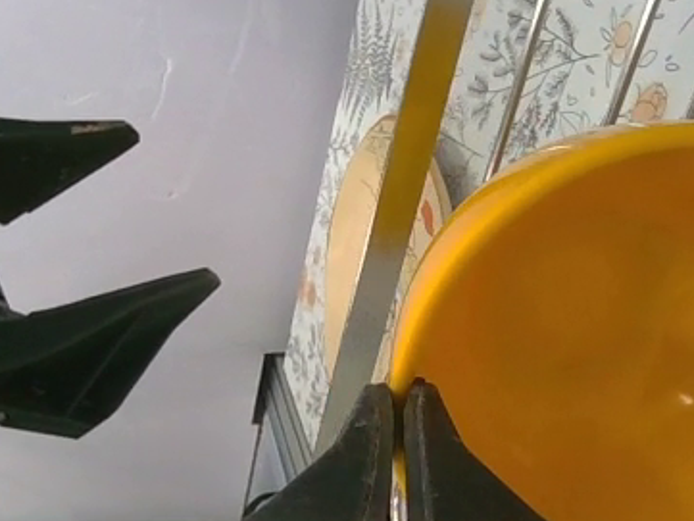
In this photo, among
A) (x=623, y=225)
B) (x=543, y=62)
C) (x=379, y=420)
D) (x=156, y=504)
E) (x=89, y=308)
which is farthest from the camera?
(x=156, y=504)

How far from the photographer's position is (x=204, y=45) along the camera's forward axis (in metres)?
0.659

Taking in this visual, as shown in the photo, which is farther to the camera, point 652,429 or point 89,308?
point 89,308

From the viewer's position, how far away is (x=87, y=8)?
2.058 ft

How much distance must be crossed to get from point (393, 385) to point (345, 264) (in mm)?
416

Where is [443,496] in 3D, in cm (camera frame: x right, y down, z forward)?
(1.1, 2.8, 8.7)

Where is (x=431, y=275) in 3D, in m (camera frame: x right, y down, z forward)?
(0.015, 0.003, 0.134)

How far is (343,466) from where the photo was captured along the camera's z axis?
0.099 metres

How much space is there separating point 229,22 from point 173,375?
0.363 metres

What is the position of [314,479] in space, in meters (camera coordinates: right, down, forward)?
(-0.004, 0.028, 0.095)

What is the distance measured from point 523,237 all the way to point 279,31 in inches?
21.45

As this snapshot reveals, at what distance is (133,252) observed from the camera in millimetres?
729

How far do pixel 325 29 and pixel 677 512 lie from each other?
577 millimetres

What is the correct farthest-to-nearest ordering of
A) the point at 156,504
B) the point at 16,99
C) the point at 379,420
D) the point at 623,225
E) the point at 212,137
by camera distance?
the point at 156,504 → the point at 212,137 → the point at 16,99 → the point at 623,225 → the point at 379,420

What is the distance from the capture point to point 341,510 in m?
0.084

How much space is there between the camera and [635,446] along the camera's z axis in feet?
0.587

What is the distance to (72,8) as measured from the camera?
2.050ft

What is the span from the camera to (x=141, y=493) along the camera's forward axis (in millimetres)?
866

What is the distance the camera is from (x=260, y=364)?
2.695ft

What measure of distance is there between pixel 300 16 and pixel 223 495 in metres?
0.551

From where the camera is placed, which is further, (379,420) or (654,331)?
(654,331)

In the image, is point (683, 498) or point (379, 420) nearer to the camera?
point (379, 420)

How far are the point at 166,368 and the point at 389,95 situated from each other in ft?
1.320
